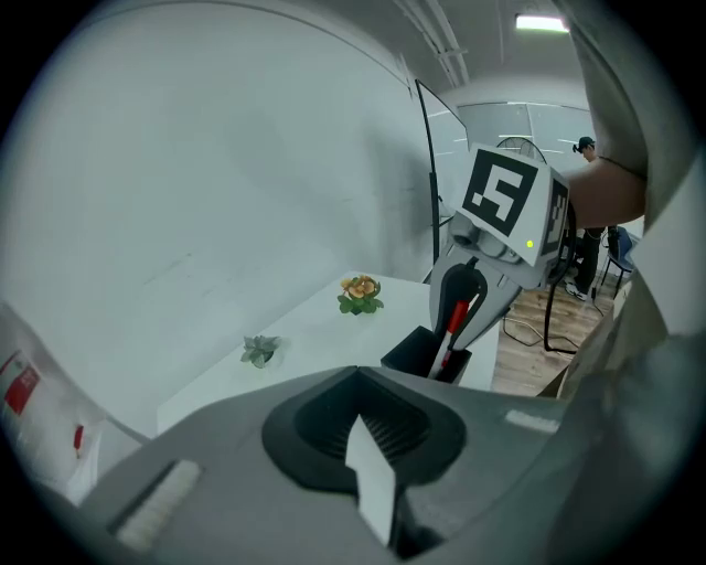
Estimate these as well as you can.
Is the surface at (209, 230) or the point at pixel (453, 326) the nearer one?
the point at pixel (453, 326)
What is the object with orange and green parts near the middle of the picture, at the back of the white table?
It is a small plant with orange flowers and green leaves.
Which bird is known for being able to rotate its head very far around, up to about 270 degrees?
The owl can rotate its head that far.
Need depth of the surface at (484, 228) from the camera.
approx. 11.2 cm
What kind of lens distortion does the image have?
Fisheye distortion with dark corners
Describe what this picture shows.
A fisheye view from a gripper shows a white table with two small plants against a pale wall, another gripper device with a black-and-white square marker pattern, and a person in the background.
